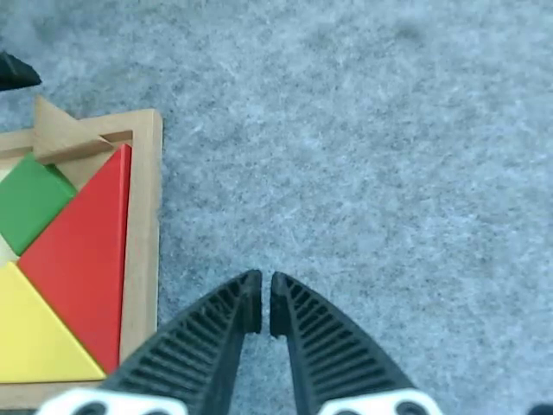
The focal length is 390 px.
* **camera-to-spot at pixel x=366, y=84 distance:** 166 millimetres.
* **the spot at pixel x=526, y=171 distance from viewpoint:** 143 millimetres.
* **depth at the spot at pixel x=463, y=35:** 162 millimetres.
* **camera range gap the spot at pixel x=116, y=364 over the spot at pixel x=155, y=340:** 56 millimetres.
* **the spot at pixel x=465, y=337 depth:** 134 millimetres.
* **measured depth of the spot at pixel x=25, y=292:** 162 millimetres.
